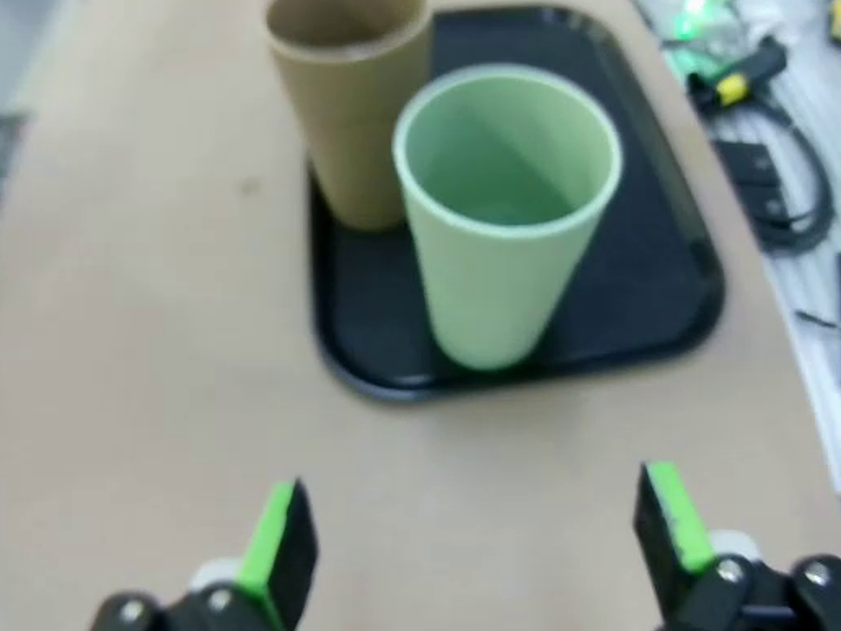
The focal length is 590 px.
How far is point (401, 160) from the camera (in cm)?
21.6
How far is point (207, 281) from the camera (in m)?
0.380
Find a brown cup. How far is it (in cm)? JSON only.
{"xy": [351, 87], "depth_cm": 26.5}
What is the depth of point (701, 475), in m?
0.309
